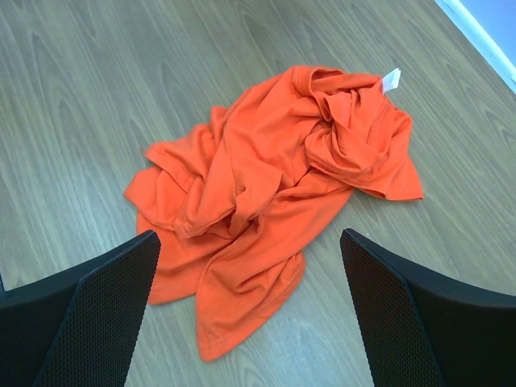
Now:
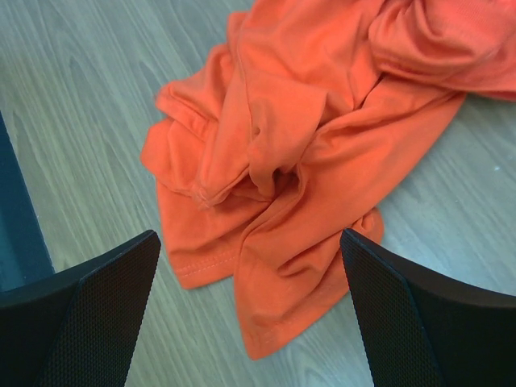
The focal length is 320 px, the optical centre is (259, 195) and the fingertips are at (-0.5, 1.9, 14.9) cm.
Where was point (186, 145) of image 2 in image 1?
[171, 190]
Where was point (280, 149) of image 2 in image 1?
[255, 202]
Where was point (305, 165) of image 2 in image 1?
[264, 216]
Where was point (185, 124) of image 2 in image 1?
[172, 175]
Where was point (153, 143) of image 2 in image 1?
[140, 184]
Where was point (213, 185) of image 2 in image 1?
[200, 220]
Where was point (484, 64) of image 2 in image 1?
[364, 174]
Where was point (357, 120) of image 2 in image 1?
[296, 193]
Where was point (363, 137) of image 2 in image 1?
[299, 203]
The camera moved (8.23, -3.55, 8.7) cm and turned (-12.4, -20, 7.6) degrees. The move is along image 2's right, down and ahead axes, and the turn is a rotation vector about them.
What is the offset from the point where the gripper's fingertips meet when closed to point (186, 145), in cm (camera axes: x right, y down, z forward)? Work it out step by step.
In image 1: (171, 190)
Lens distortion: small
With the camera's turn undone = (171, 190) rotated by (12.4, 20, -7.6) degrees = (280, 125)
Shift in x = 280 - 186 = 94 px
Pixels from centre = 280 - 259 = 21 px
Depth = (focal length × move right - pixels from centre × move ahead) / shift = (320 × 8.23 - 21 × 8.7) / 94 = (2633.6 - 182.7) / 94 = 2450.9 / 94 = 26.1 cm
Right of the camera = (x - centre x) × depth / focal length = (186 - 259) × 26.1 / 320 = -6.0 cm
Down from the camera = (y - centre y) × depth / focal length = (145 - 195) × 26.1 / 320 = -4.1 cm
Offset = (right, down, depth) - fingertips = (-6.0, -4.1, 26.1) - (-0.5, 1.9, 14.9) = (-5.5, -6.0, 11.2) cm
Is that point where the fingertips would close? no
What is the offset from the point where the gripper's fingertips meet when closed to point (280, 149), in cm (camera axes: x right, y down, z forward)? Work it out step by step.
In image 1: (255, 202)
Lens distortion: small
With the camera's turn undone = (255, 202) rotated by (12.4, 20, -7.6) degrees = (368, 122)
Shift in x = 368 - 280 = 88 px
Pixels from centre = 368 - 259 = 109 px
Depth = (focal length × move right - pixels from centre × move ahead) / shift = (320 × 8.23 - 109 × 8.7) / 88 = (2633.6 - 948.3) / 88 = 1685.3 / 88 = 19.2 cm
Right of the camera = (x - centre x) × depth / focal length = (280 - 259) × 19.2 / 320 = 1.3 cm
Down from the camera = (y - centre y) × depth / focal length = (149 - 195) × 19.2 / 320 = -2.8 cm
Offset = (right, down, depth) - fingertips = (1.3, -2.8, 19.2) - (-0.5, 1.9, 14.9) = (1.8, -4.7, 4.3) cm
Is that point where the fingertips would close? no
